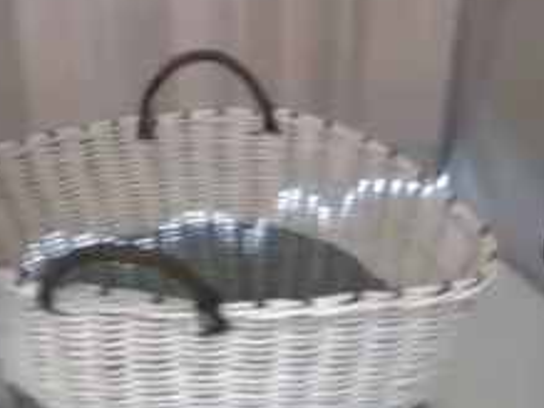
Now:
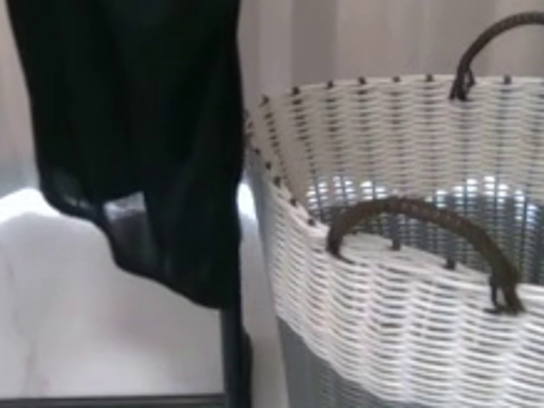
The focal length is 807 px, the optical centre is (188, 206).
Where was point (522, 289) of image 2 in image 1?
[224, 308]
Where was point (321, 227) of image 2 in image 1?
[30, 285]
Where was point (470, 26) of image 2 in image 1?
[148, 66]
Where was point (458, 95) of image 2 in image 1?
[144, 135]
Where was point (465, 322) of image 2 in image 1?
[182, 349]
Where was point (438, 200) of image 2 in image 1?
[145, 235]
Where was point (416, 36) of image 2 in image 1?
[103, 81]
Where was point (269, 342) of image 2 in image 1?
out of view
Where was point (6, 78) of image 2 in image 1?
out of view
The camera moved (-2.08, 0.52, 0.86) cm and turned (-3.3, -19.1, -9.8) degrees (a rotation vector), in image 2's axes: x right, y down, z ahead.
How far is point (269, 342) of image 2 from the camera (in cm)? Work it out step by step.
In image 1: out of view, so can't triangulate
Estimated depth ≈ 115.9 cm
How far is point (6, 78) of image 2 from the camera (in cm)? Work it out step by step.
In image 1: out of view, so can't triangulate
Estimated depth ≈ 134.5 cm
